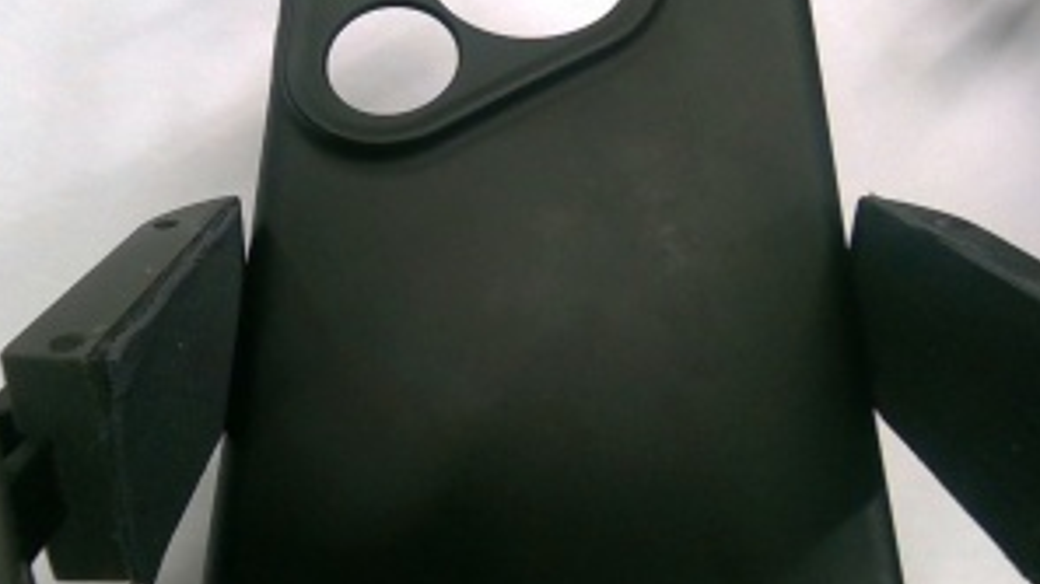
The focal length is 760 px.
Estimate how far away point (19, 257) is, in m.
0.138
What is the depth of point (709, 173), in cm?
9.5
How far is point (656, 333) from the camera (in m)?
0.088
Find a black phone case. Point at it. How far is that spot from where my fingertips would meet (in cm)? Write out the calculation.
Where the fingertips would meet: at (533, 244), depth ≈ 11.2 cm
Black phone case: at (551, 449), depth ≈ 8.4 cm
Forward = object depth - fingertip depth = 8.4 - 11.2 = -2.8 cm
Right of the fingertips ≈ 0.0 cm
Down from the fingertips ≈ 2.2 cm
Total distance = √(forward² + right² + down²) = √((-2.8)² + 0.0² + 2.2²) = 3.6 cm
